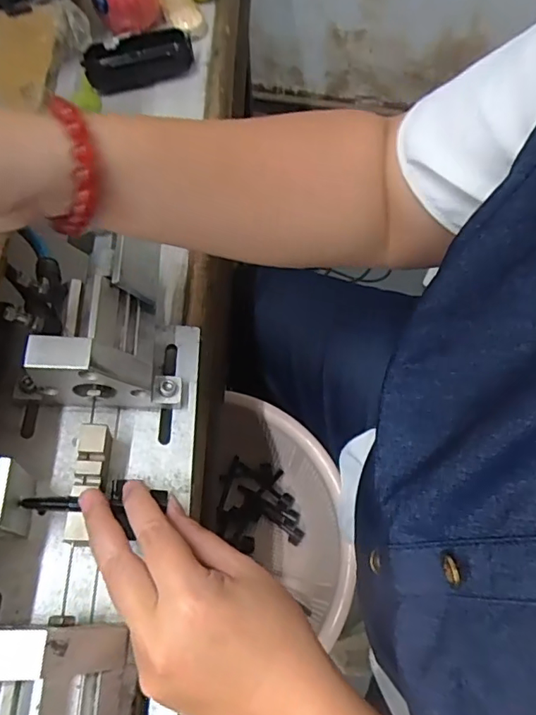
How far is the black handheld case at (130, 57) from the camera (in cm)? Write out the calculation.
Endpoints: (84, 73), (192, 49)
True span ≈ 11.4 cm
Span in pixels = √((192 − 84)² + (73 − 49)²) = 111 px
Focal length ≈ 520 px
Depth = focal length × true span / span in pixels = 520 × 11.4 / 111 = 53.4 cm
